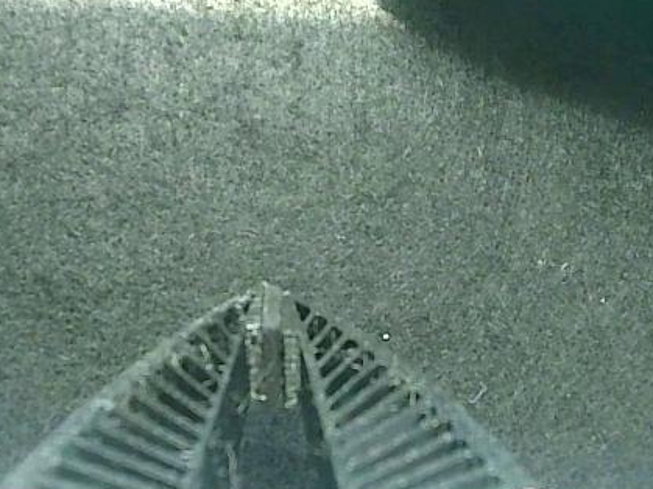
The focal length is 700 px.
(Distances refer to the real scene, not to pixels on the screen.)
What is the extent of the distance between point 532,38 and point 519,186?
37 millimetres

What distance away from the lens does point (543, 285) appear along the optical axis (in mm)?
157

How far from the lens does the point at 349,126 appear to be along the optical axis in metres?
0.155

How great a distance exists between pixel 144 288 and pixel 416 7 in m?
0.089

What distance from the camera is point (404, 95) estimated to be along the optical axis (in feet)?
0.520

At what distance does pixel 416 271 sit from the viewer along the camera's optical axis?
153 millimetres

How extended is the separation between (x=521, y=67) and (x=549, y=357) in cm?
6.7

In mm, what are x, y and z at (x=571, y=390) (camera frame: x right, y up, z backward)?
(53, -31, -154)

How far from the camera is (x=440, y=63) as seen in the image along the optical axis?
16.1 cm

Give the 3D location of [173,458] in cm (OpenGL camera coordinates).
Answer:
(-2.0, -2.8, -9.4)

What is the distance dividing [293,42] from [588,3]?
73mm

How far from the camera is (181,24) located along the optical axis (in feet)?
0.501

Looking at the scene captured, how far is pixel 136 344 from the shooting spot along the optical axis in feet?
0.469

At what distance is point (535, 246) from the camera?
15.8 centimetres

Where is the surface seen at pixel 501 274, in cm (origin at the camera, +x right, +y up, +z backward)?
(3.9, -0.7, -15.6)

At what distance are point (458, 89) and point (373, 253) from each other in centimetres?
4.4

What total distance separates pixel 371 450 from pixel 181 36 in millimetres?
100

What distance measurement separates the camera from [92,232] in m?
0.144
